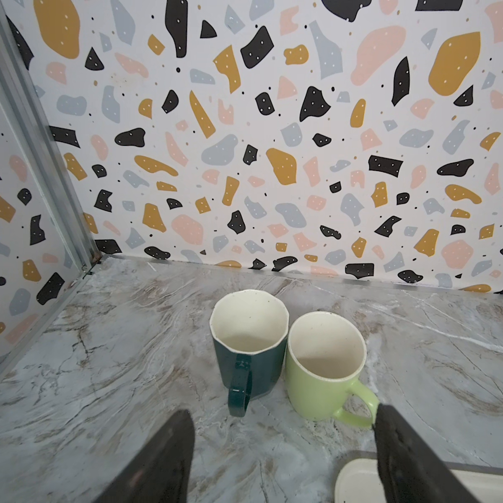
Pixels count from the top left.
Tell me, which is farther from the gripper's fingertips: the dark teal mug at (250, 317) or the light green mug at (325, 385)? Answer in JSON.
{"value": "dark teal mug"}
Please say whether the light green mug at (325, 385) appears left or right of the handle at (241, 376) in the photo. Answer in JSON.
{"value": "right"}
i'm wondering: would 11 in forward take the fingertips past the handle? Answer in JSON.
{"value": true}
